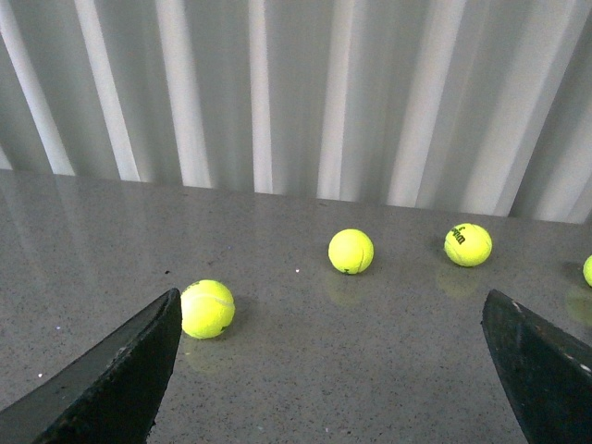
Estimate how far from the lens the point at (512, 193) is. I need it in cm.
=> About 72 cm
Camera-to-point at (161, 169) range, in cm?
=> About 81 cm
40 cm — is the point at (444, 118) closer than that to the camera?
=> No
